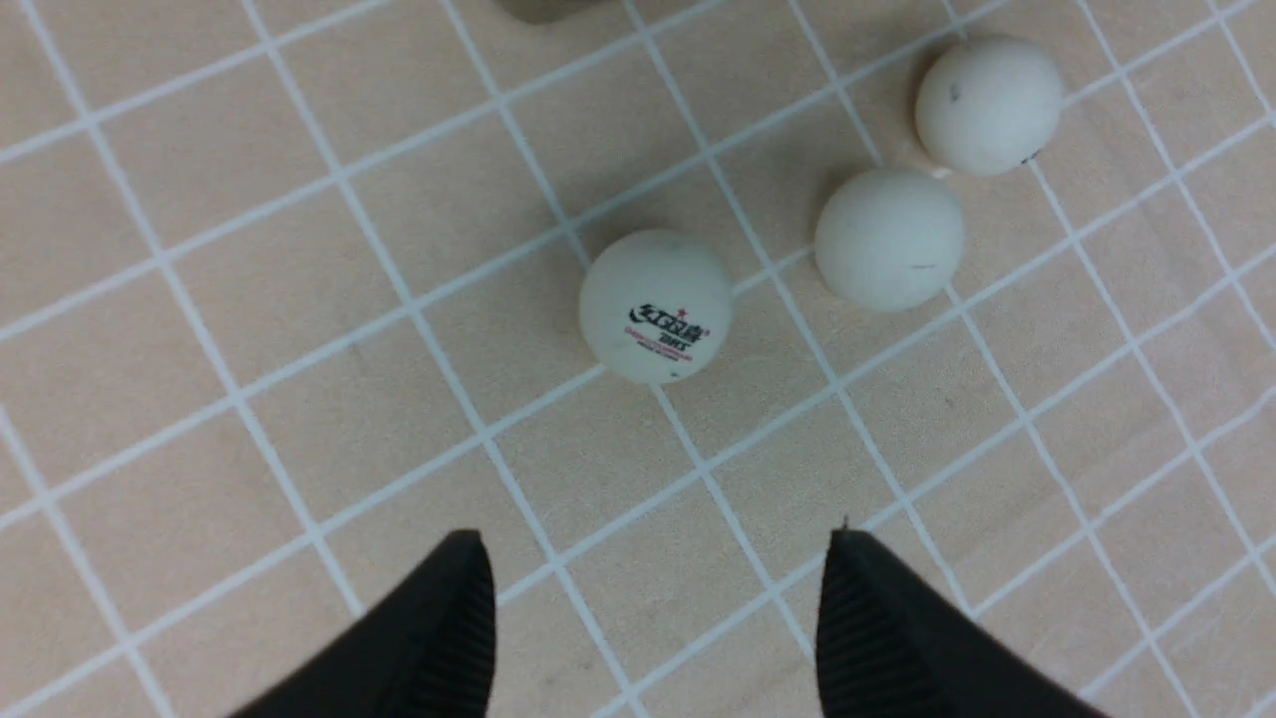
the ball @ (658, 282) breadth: 1.5 in
